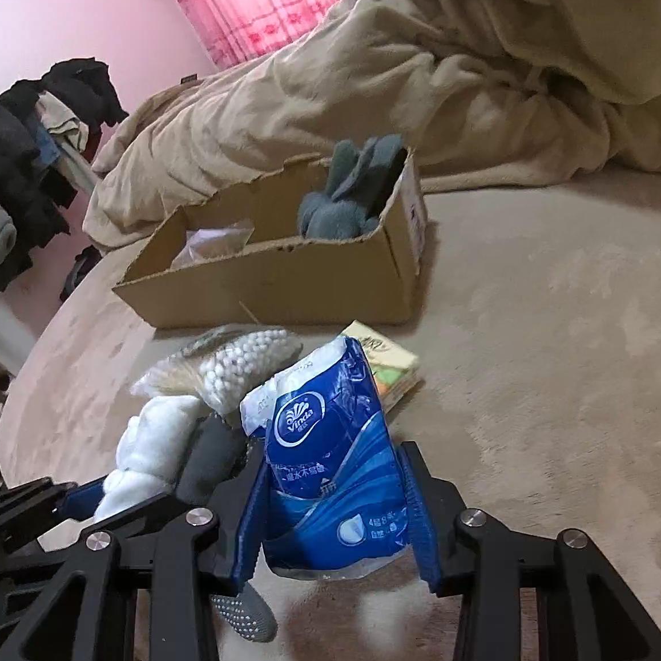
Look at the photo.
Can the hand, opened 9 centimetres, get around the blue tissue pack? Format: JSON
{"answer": true}
